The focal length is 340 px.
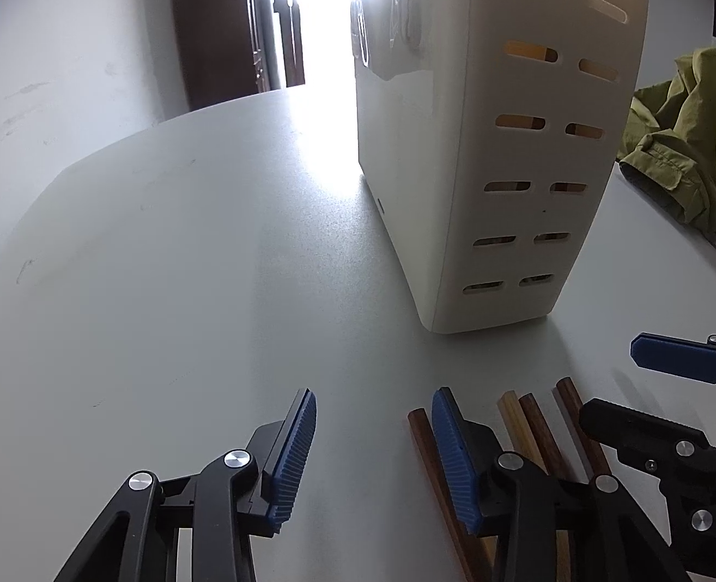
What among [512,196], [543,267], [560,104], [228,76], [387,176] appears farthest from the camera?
[228,76]

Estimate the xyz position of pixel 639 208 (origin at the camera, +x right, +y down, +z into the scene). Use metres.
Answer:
(0.290, -0.093, 0.250)

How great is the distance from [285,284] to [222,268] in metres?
0.050

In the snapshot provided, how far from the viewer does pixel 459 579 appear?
0.082 metres

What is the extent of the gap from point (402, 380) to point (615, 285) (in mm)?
162

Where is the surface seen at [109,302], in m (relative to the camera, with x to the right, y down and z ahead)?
(-0.179, 0.004, 0.192)

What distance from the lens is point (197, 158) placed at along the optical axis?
14.25 inches

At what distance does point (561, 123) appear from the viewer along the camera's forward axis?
8.4 cm

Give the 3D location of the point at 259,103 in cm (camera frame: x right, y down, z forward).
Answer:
(-18.6, -35.2, 53.8)

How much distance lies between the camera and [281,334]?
0.166 metres

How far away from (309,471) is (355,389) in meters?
0.042

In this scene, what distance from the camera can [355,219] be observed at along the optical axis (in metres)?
0.234

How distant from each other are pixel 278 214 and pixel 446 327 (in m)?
0.157

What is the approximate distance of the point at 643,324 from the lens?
0.152m

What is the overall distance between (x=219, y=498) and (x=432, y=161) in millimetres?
116

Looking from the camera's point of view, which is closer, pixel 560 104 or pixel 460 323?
pixel 560 104

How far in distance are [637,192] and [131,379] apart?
49.5 cm

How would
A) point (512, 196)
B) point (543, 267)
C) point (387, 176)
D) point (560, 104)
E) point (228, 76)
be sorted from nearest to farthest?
point (560, 104) < point (512, 196) < point (543, 267) < point (387, 176) < point (228, 76)

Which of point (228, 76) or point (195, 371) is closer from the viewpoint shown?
point (195, 371)

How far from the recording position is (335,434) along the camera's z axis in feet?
0.418

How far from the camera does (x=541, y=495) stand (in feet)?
0.183

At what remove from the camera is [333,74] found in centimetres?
271.2

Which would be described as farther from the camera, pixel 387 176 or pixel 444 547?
pixel 387 176
